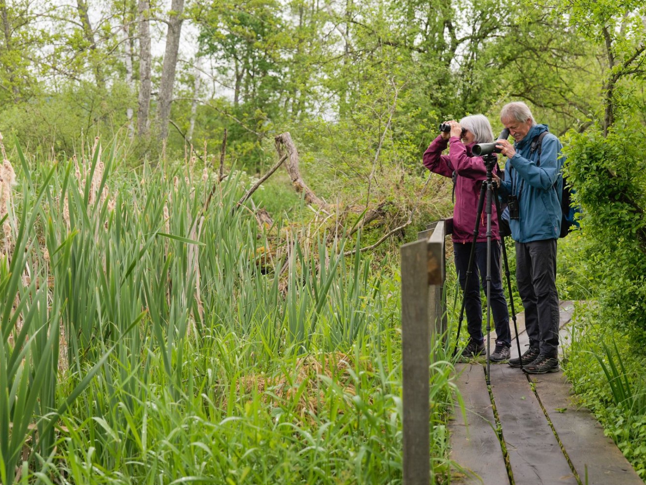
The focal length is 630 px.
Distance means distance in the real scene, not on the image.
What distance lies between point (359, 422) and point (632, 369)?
6.15 ft

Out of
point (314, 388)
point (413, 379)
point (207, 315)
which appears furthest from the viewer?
point (207, 315)

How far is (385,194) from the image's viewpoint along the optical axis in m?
7.86

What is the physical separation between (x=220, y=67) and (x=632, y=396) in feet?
82.3

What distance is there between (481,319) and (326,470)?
2217 mm

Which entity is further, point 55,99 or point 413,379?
point 55,99

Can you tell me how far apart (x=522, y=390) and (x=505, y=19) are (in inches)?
482

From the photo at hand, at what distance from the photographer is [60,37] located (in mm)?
14392

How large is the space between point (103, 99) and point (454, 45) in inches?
317

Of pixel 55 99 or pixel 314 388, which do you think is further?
pixel 55 99

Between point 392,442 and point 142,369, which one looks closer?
point 392,442

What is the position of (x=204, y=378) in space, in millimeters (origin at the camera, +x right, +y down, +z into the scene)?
(-478, 551, 2537)

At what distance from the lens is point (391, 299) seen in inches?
191

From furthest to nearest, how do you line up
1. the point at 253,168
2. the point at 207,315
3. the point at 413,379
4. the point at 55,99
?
the point at 253,168 → the point at 55,99 → the point at 207,315 → the point at 413,379

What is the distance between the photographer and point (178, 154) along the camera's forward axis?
1425 cm

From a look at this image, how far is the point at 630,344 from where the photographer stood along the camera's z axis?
344cm

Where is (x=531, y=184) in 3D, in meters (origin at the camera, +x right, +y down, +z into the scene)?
(1.23, -0.35, 3.71)

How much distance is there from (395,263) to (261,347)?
12.8ft

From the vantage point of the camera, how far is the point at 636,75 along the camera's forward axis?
3.32 m

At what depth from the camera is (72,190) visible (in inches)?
126

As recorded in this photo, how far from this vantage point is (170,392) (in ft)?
8.46

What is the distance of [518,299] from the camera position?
6.67 metres

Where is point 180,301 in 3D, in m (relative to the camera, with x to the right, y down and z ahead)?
(-0.74, 0.31, 3.26)
